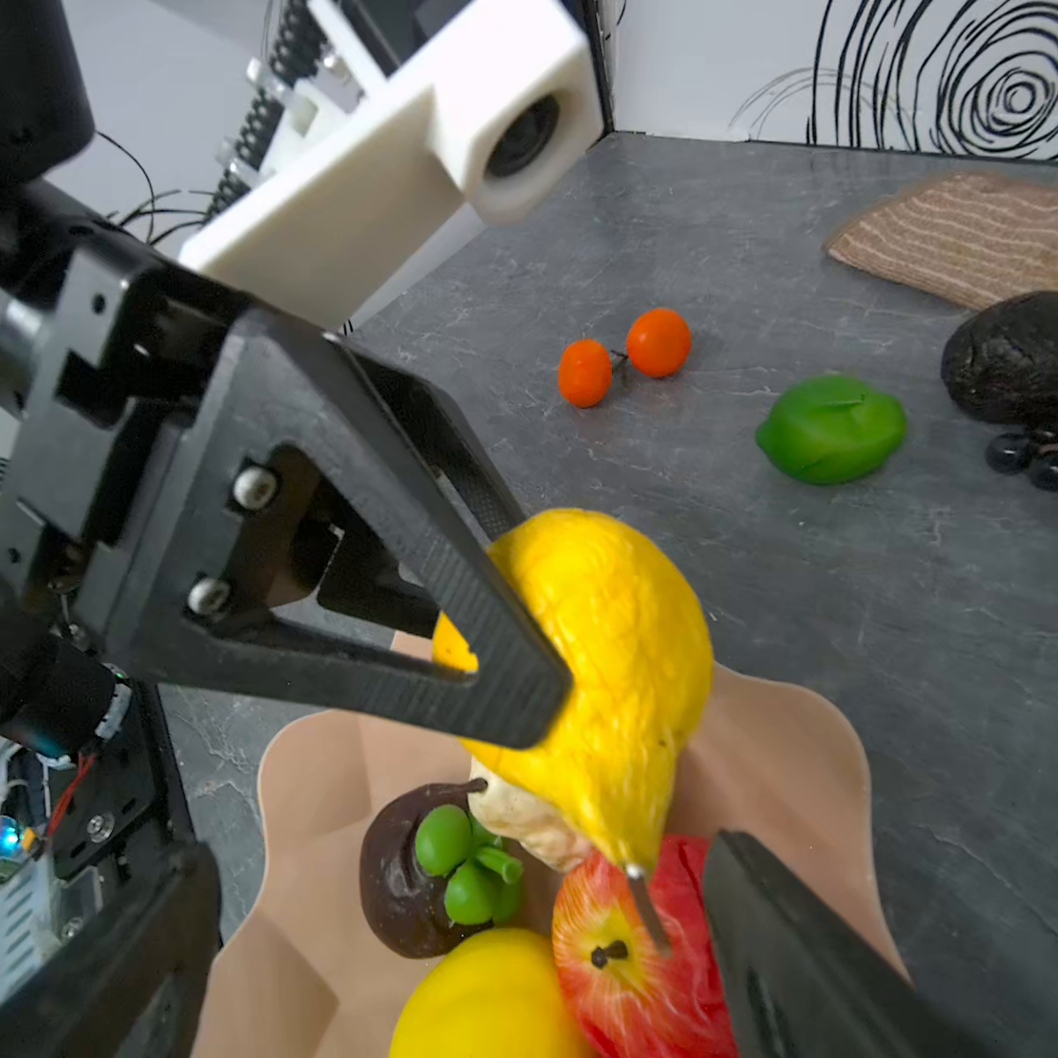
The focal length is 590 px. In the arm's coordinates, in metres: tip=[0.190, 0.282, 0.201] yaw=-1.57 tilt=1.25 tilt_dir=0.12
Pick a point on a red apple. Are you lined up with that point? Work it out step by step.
Red apple: at (621, 963)
Going straight down, the gripper lands at: (585, 983)
Gap right in the image ≈ 0.011 m
Gap up in the image ≈ 0.005 m
Image right, in the arm's axes = (cos(yaw), sin(yaw)) = (cos(-1.57), sin(-1.57)) = (0.001, -1.000)
Image up, in the arm's axes = (-sin(yaw), cos(yaw)) = (1.000, 0.001)
Move = gap right * image right + gap up * image up = 0.011 * (0.001, -1.000) + 0.005 * (1.000, 0.001) = (0.005, -0.011) m
New position = tip + move = (0.190, 0.282) + (0.005, -0.011) = (0.195, 0.271) m
Distance to move = sqrt(0.005^2 + (-0.011)^2) = 0.012 m
Lined up (within 0.02 m)? 0.012 < 0.02, so yes
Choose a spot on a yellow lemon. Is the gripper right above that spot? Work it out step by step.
Yellow lemon: at (612, 641)
Going straight down, the gripper lands at: (585, 983)
Gap right in the image ≈ 0.031 m
Gap up in the image ≈ 0.028 m
Image right, in the arm's axes = (cos(yaw), sin(yaw)) = (cos(-1.57), sin(-1.57)) = (0.001, -1.000)
Image up, in the arm's axes = (-sin(yaw), cos(yaw)) = (1.000, 0.001)
Move = gap right * image right + gap up * image up = 0.031 * (0.001, -1.000) + 0.028 * (1.000, 0.001) = (0.028, -0.031) m
New position = tip + move = (0.190, 0.282) + (0.028, -0.031) = (0.218, 0.251) m
Distance to move = sqrt(0.028^2 + (-0.031)^2) = 0.042 m
Lined up (within 0.02 m)? 0.042 >= 0.02, so no
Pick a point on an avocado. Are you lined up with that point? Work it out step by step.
Avocado: at (1044, 354)
Going straight down, the gripper lands at: (585, 983)
Gap right in the image ≈ 0.248 m
Gap up in the image ≈ 0.216 m
Image right, in the arm's axes = (cos(yaw), sin(yaw)) = (cos(-1.57), sin(-1.57)) = (0.001, -1.000)
Image up, in the arm's axes = (-sin(yaw), cos(yaw)) = (1.000, 0.001)
Move = gap right * image right + gap up * image up = 0.248 * (0.001, -1.000) + 0.216 * (1.000, 0.001) = (0.216, -0.248) m
New position = tip + move = (0.190, 0.282) + (0.216, -0.248) = (0.406, 0.034) m
Distance to move = sqrt(0.216^2 + (-0.248)^2) = 0.329 m
Lined up (within 0.02 m)? 0.329 >= 0.02, so no
